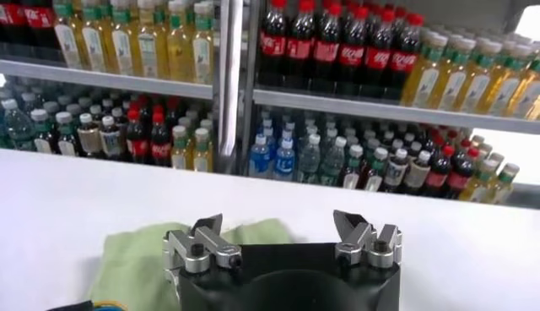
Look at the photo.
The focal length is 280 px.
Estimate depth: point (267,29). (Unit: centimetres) Around 72.0 centimetres
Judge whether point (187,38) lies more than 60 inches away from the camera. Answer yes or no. No
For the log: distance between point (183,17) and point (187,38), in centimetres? Around 5.1 centimetres
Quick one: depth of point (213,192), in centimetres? Around 27.3 centimetres
